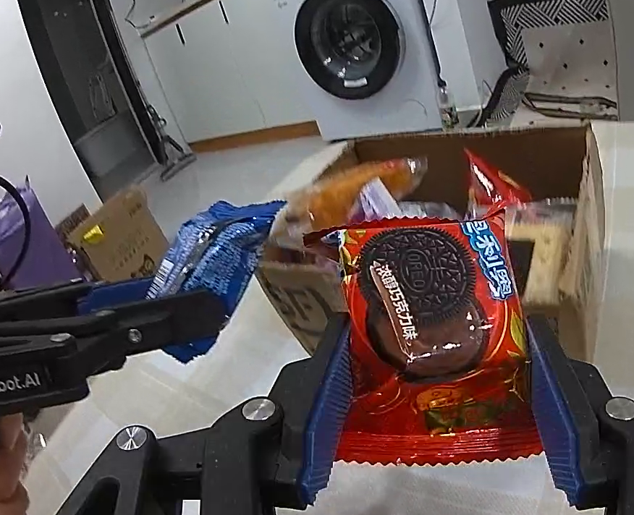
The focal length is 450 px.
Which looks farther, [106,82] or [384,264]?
[106,82]

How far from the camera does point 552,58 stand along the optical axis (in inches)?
65.22

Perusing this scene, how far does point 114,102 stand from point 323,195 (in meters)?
3.526

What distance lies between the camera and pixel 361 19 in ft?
5.296

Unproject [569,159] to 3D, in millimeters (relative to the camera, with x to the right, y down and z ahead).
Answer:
(176, -68, 269)

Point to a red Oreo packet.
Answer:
(436,317)

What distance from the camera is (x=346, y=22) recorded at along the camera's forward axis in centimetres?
165.5

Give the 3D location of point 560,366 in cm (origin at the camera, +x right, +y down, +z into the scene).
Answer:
(5.2, 2.5, 8.5)

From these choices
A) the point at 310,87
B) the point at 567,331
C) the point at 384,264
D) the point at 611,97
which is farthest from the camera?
the point at 310,87

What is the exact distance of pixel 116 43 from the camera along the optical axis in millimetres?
2336

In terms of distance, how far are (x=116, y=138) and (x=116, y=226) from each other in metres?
2.267

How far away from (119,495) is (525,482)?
0.700 ft

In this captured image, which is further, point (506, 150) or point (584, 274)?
point (506, 150)

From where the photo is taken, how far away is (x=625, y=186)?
338 mm

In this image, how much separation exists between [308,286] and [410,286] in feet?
0.464

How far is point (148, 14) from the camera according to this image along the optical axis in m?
2.378

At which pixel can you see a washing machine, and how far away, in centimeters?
[349,53], 175.9 centimeters

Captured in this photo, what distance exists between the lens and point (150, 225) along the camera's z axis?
62.34 inches

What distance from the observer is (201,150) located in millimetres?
2782
